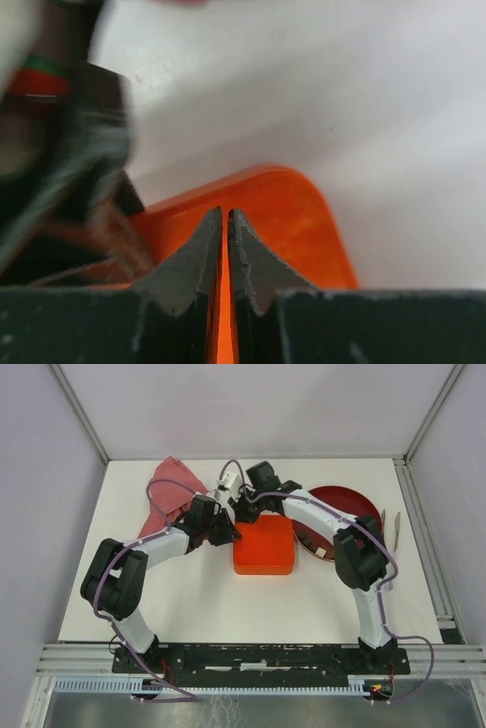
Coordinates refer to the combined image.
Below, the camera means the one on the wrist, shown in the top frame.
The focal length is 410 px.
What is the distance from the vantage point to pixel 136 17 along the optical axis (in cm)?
22.3

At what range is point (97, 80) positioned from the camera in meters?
0.077

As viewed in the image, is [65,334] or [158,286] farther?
[158,286]

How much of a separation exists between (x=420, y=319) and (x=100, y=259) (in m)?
0.120

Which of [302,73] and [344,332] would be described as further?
[302,73]

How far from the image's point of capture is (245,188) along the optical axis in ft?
0.716

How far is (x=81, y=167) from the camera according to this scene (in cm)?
7.4

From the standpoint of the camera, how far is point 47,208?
0.262 ft

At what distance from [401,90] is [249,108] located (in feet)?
0.273

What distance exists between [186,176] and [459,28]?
0.558 feet

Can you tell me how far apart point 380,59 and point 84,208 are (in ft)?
0.617

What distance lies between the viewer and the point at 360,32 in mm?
223

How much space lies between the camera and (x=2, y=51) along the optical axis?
0.219 feet

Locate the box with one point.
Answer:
[301, 216]

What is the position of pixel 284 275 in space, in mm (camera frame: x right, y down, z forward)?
(9, 19, 86)

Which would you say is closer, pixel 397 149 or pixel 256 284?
pixel 256 284

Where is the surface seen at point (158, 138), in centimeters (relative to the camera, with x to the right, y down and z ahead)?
(-4.8, -2.5, 23.1)

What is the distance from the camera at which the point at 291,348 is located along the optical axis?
0.105 ft
